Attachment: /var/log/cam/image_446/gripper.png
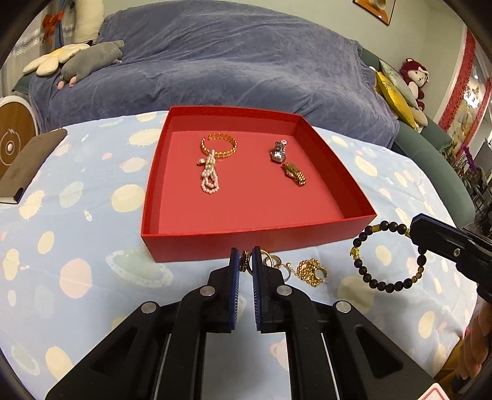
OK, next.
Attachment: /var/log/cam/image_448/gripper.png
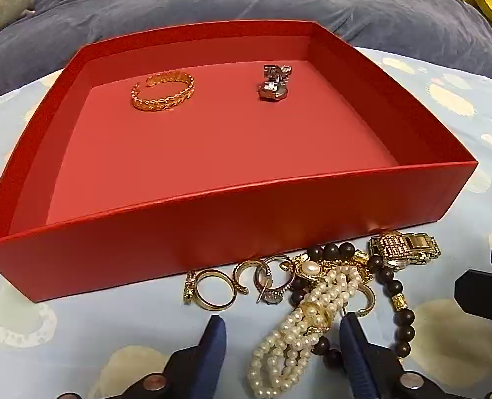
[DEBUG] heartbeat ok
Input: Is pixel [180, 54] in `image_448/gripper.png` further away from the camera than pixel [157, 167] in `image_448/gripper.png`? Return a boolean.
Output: true
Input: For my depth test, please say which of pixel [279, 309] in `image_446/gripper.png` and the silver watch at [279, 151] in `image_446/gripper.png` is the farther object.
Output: the silver watch at [279, 151] in `image_446/gripper.png`
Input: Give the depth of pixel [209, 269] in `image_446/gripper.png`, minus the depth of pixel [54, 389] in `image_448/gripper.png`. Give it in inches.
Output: 2.8 inches
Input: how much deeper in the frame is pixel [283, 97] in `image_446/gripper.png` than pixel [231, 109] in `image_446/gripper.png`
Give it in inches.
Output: 17.0 inches
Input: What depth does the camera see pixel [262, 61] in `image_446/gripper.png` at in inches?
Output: 33.8 inches
